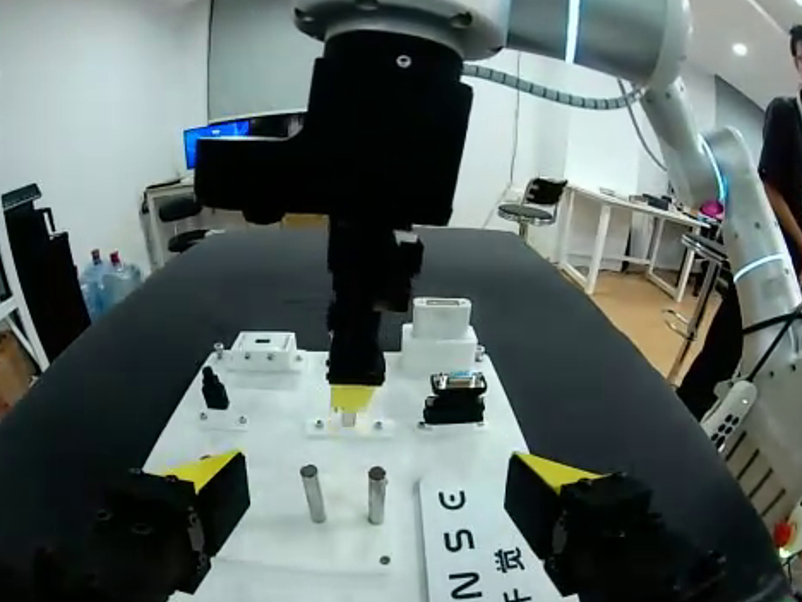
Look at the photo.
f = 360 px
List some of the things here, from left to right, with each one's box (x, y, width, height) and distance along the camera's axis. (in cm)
1. plastic water bottle: [79, 249, 29, 72]; 146.8 cm
2. plastic water bottle: [103, 252, 38, 58]; 153.7 cm
3. computer monitor: [183, 120, 67, 50]; 239.2 cm
4. black plastic part: [202, 367, 28, 43]; 22.2 cm
5. metal peg: [300, 465, 26, 58]; 15.0 cm
6. metal peg: [368, 467, 19, 58]; 14.7 cm
7. white plastic block: [401, 324, 77, 53]; 28.4 cm
8. white plastic block: [413, 298, 58, 42]; 27.5 cm
9. white desk: [557, 184, 147, 118]; 197.3 cm

